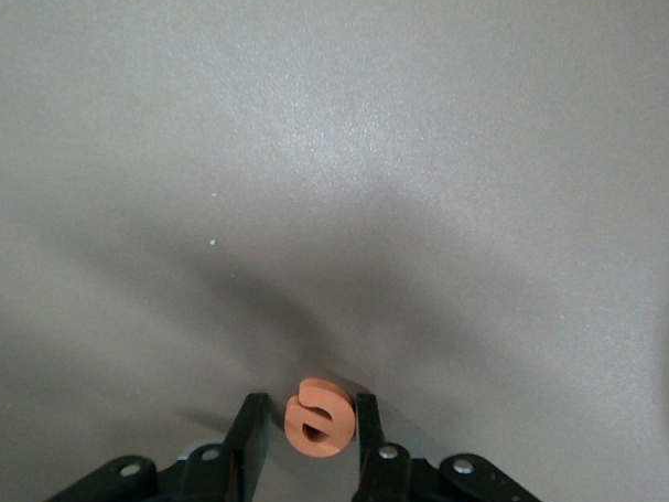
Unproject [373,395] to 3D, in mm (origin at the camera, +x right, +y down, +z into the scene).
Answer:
(14, 52, 154)

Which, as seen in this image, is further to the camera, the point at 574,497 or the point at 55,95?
the point at 574,497

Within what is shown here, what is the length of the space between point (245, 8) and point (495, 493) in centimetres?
15.4

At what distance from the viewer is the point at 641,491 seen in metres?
0.161

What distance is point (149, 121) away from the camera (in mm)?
140

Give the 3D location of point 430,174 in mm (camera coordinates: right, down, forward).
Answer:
(32, -26, 144)

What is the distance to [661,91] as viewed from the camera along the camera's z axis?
0.464ft

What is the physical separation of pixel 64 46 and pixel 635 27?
0.606 feet

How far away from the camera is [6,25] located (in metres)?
0.136

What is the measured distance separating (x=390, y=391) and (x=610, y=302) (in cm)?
8.5

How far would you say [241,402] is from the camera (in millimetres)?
154

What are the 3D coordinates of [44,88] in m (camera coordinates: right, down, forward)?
(-0.094, -0.052, 0.139)

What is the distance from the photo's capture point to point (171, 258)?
146 mm

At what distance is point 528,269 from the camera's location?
0.149m

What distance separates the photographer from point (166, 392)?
0.501ft

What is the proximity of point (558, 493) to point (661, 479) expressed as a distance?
4.0 centimetres

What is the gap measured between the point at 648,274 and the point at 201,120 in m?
0.164

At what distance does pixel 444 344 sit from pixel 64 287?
0.442 ft

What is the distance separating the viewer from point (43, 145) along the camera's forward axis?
5.54 inches
